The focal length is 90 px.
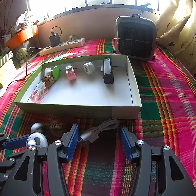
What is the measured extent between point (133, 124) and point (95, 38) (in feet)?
1.749

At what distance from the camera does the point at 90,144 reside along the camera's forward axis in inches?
4.59

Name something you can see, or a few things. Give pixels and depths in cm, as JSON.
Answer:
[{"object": "plaid cloth", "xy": [174, 93], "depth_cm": 15.3}, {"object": "cream power strip", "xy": [62, 46], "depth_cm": 37.3}, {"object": "black charger", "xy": [54, 38], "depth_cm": 35.9}, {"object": "grey grilled heater", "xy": [135, 38], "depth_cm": 19.1}]

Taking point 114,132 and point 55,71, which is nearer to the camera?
point 114,132

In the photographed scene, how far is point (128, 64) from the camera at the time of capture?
181 mm

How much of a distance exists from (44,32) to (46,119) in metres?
0.649

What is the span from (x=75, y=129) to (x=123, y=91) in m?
0.110

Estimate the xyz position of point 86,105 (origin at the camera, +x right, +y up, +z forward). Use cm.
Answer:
(-1.4, -1.0, 11.3)

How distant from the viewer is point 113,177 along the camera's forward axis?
0.273ft

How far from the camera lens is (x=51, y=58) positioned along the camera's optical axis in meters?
0.339

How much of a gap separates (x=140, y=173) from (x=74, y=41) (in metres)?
0.471

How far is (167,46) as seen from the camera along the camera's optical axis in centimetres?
34.1

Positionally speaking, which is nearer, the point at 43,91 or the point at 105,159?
the point at 105,159

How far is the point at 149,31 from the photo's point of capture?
16.1 cm

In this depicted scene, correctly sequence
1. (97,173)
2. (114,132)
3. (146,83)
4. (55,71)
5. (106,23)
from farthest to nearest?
(106,23)
(55,71)
(146,83)
(114,132)
(97,173)

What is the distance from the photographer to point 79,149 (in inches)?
4.43

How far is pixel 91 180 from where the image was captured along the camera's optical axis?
8.3 cm

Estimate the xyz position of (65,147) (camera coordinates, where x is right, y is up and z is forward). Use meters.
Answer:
(-0.029, -0.044, 0.070)
